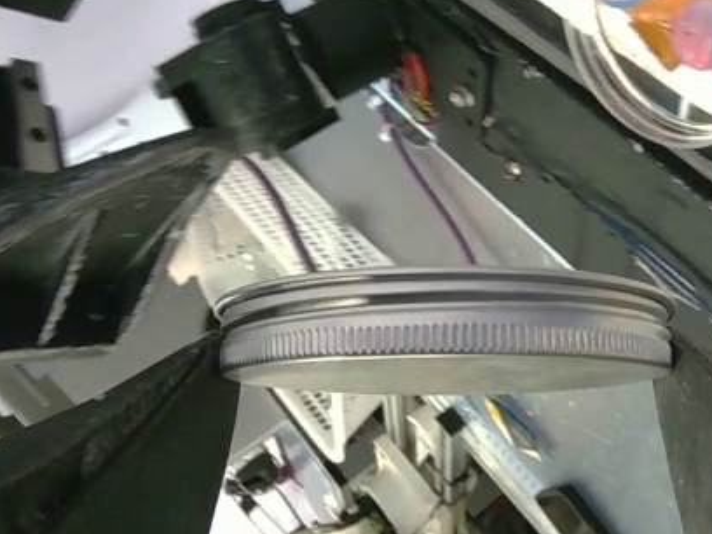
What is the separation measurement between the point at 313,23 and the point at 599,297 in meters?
0.389

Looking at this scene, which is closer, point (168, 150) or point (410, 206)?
point (168, 150)

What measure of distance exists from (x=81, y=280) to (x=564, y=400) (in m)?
0.452

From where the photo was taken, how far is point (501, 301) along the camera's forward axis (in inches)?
4.09

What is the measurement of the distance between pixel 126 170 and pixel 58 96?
0.635 m

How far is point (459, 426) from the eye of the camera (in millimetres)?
823

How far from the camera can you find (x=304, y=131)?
0.457 m

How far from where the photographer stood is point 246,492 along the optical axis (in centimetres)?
299.8

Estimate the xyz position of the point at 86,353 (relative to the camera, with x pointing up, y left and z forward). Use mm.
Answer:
(-25, 77, 230)

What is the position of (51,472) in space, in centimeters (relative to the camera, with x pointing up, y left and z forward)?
(-2.2, 3.2, 8.4)

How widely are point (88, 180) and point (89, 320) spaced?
0.186 ft

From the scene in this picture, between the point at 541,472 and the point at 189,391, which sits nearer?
the point at 189,391

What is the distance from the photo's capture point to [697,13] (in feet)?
0.791

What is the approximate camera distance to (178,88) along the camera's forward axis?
44.5 cm

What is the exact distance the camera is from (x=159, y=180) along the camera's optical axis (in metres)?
0.189

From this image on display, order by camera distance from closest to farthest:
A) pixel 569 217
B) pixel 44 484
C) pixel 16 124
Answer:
1. pixel 44 484
2. pixel 16 124
3. pixel 569 217

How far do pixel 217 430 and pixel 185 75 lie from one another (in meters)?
0.336

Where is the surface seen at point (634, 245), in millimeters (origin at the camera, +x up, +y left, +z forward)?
(12, -154, 402)

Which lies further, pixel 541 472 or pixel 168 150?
pixel 541 472

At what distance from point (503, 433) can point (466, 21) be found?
1.479 feet

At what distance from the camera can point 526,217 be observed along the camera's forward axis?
1.582 feet

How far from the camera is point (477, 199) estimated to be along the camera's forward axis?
53.4cm

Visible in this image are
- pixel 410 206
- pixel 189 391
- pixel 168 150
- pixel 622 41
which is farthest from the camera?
pixel 410 206
